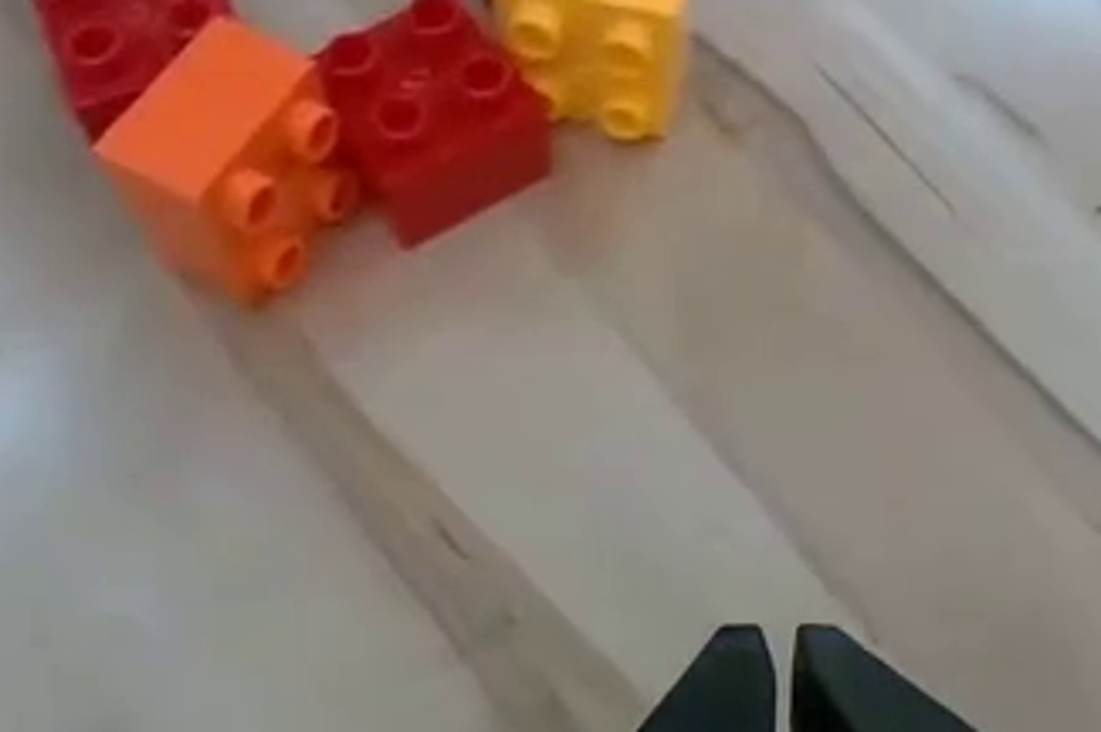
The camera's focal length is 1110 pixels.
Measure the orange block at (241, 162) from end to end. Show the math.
True size ≈ 3.8 cm
Edges: (160, 248), (317, 83)
Size in pixels = √((317 - 160)² + (248 - 83)²) = 228 px
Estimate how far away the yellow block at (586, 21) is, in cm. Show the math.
True size ≈ 3.3 cm
Edges: (495, 1), (687, 43)
Size in pixels = √((687 - 495)² + (43 - 1)²) = 197 px
Distance = focal length × true size / size in pixels = 1110 × 3.3 / 197 = 18.6 cm
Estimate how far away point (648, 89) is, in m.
0.198
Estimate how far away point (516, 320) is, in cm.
19.5
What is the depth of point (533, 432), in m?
0.188
